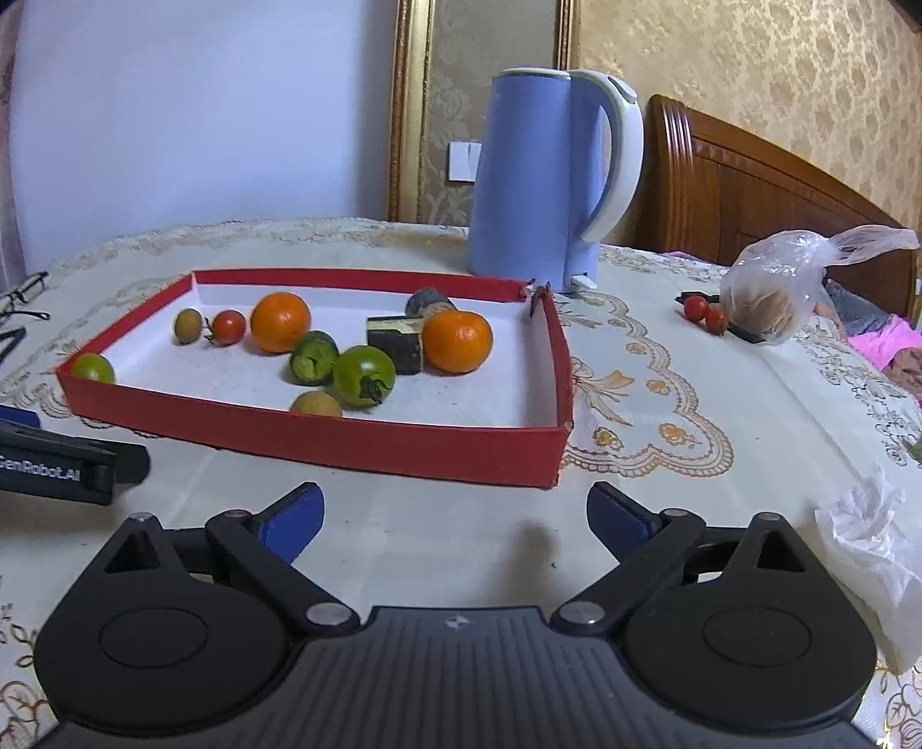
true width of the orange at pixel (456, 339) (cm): 4
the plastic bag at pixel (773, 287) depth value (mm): 322
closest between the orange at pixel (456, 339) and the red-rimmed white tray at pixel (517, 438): red-rimmed white tray
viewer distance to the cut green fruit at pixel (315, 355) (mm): 244
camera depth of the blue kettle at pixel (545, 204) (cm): 38
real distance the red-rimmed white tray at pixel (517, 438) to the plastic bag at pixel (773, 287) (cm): 33
